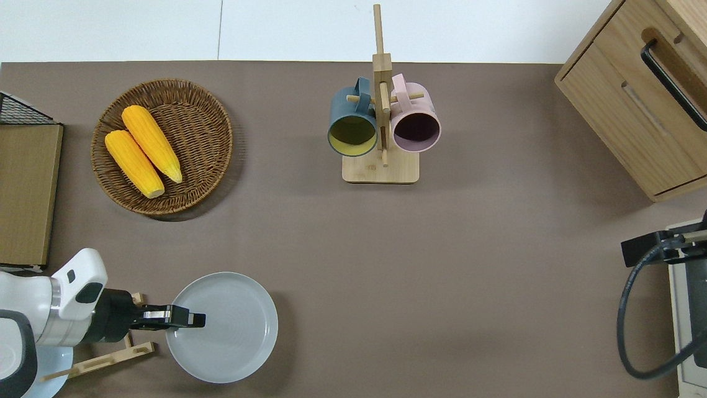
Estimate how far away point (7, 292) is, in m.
0.506
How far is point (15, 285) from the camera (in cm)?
51.8
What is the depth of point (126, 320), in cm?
60.9
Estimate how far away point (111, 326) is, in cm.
59.5
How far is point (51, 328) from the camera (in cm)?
53.6
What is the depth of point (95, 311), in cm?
61.7
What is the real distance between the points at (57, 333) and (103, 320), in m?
0.052
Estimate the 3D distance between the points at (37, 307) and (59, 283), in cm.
4.2
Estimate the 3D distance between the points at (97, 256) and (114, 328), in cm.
10.4
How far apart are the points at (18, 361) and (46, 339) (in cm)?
8.2
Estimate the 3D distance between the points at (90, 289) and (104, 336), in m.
0.088
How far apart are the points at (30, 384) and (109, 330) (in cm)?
12.3
